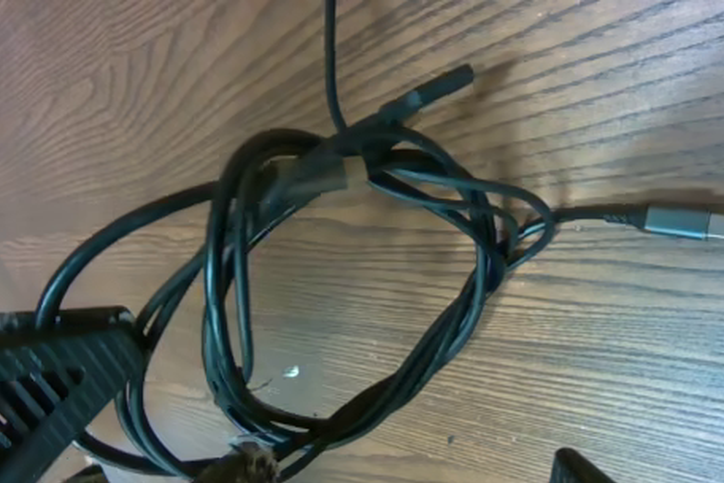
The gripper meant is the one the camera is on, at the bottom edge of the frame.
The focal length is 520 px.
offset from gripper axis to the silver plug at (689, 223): Right 3.8 in, then up 0.6 in
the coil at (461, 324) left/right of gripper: Right
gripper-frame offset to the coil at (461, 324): Right 0.7 in, then down 1.7 in, then forward 5.3 in
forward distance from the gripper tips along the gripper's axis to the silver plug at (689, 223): 4.1 in
